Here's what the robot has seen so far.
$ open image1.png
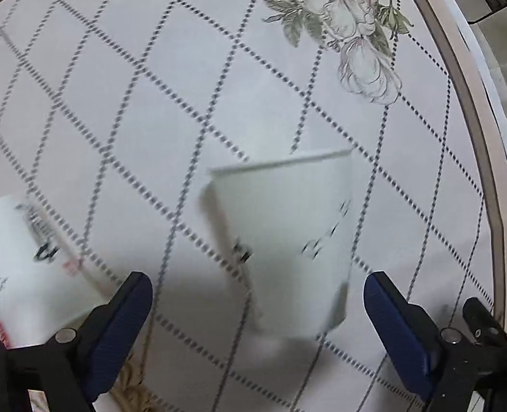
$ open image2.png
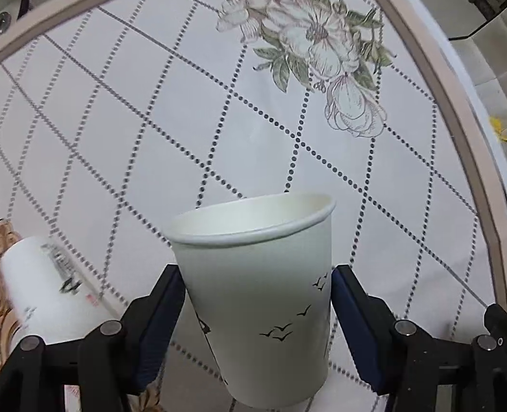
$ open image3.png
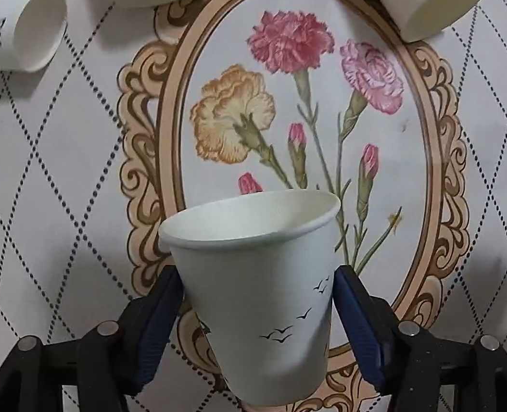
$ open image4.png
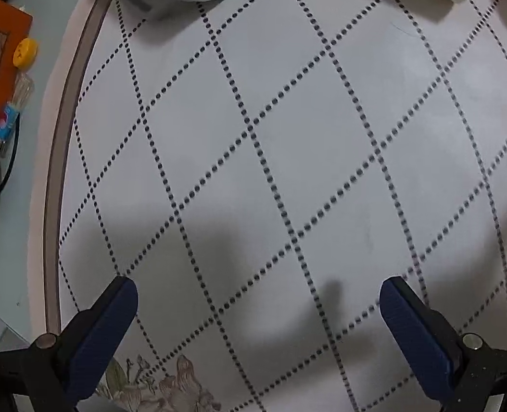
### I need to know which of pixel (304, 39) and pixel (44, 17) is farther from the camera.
Pixel (44, 17).

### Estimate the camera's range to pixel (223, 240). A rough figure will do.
159 mm.

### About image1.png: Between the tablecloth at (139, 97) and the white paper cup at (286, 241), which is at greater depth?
The tablecloth.

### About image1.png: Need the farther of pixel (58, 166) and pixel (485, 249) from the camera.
Pixel (485, 249).

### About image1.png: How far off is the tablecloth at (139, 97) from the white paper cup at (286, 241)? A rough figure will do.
134 mm.

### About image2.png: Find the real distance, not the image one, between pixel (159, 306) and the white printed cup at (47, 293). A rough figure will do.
111 mm.

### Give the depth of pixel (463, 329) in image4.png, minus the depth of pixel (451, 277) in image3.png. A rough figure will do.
-31 mm.

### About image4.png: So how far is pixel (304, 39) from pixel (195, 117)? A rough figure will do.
76 mm.

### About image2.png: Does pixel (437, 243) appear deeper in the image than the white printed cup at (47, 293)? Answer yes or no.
Yes.

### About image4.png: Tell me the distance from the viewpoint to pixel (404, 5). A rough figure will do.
129 mm.

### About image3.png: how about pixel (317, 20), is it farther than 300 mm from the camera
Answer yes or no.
No.

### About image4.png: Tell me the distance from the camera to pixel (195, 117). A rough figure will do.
159 mm.

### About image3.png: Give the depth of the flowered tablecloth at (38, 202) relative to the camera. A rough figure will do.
149 mm.

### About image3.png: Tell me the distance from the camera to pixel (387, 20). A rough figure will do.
148 mm.

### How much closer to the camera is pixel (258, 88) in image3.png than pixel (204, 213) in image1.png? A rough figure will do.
30 mm.

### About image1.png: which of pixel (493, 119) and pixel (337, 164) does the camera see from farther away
Pixel (493, 119).

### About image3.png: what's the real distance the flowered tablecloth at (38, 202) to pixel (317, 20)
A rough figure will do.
204 mm.

